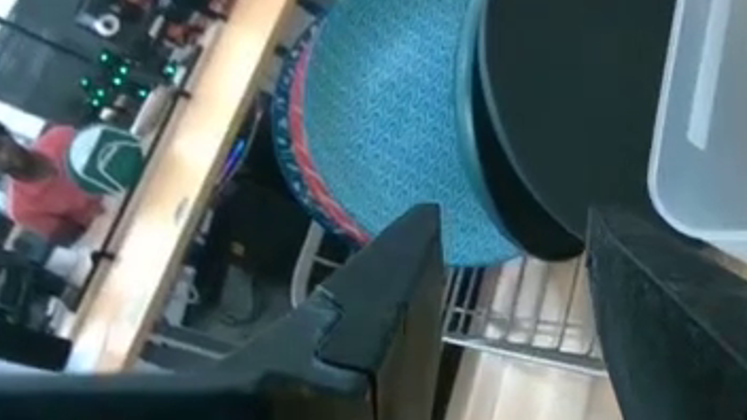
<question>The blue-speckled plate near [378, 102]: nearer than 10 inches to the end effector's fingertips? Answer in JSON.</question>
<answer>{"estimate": false}</answer>
